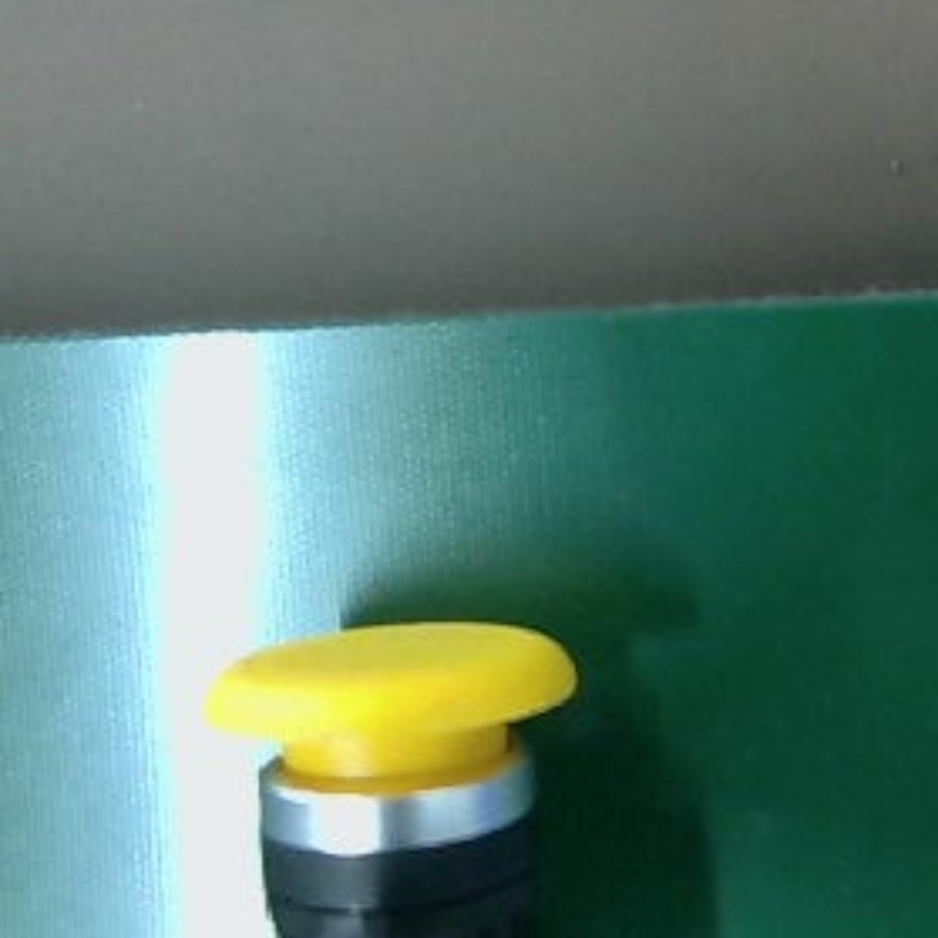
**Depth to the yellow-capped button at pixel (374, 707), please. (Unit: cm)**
16.5

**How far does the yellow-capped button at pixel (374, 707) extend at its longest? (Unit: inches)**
1.5

